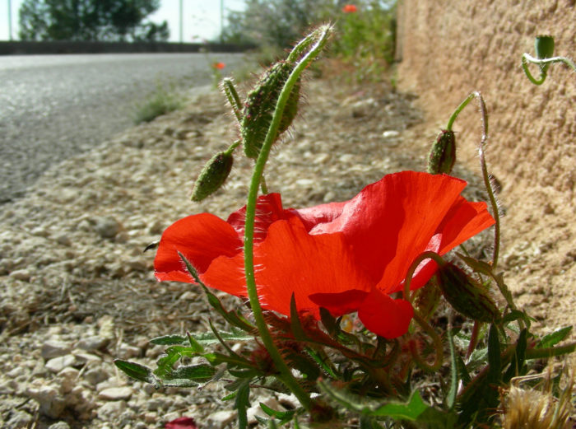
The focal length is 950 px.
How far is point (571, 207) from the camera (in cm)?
33.6
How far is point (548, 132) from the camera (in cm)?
36.7
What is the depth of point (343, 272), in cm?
19.7
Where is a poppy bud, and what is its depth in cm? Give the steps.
Pixel: (267, 107)
Edge pixels: (246, 156), (287, 62)
Apparent size = sqrt((287 - 246)^2 + (156 - 62)^2) = 103 px
Actual size ≈ 2.1 cm
Distance = focal length * actual size / apparent size = 950 * 2.1 / 103 = 19.4 cm
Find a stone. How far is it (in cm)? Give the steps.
Pixel: (48, 401)
Edge pixels: (30, 389), (62, 412)
Apparent size = sqrt((62 - 30)^2 + (412 - 389)^2) = 39 px
Actual size ≈ 1.2 cm
Distance = focal length * actual size / apparent size = 950 * 1.2 / 39 = 29.2 cm
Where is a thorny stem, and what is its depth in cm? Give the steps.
Pixel: (251, 223)
Edge pixels: (300, 401), (327, 25)
Apparent size = sqrt((327 - 300)^2 + (401 - 25)^2) = 377 px
Actual size ≈ 7.5 cm
Distance = focal length * actual size / apparent size = 950 * 7.5 / 377 = 18.9 cm
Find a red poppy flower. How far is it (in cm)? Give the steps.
Pixel: (332, 248)
Edge pixels: (156, 268), (492, 223)
Apparent size = sqrt((492 - 156)^2 + (268 - 223)^2) = 339 px
Actual size ≈ 7.5 cm
Distance = focal length * actual size / apparent size = 950 * 7.5 / 339 = 21.0 cm
